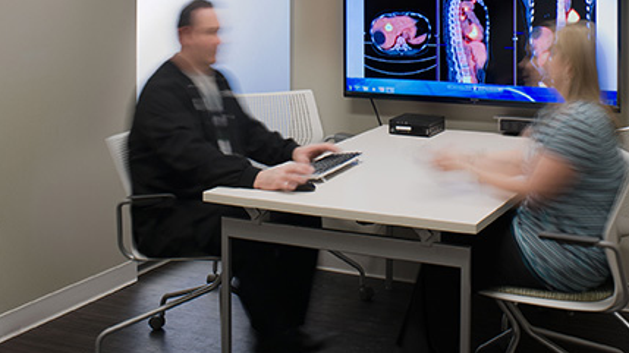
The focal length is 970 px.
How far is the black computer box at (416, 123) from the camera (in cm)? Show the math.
Edge pixels: (388, 123), (445, 127)
Physical size ≈ 26.6 cm
Size in the image = √((445 - 388)² + (127 - 123)²) = 57 px
Distance from the camera = focal length · physical size / size in the image = 970 · 26.6 / 57 = 452.7 cm
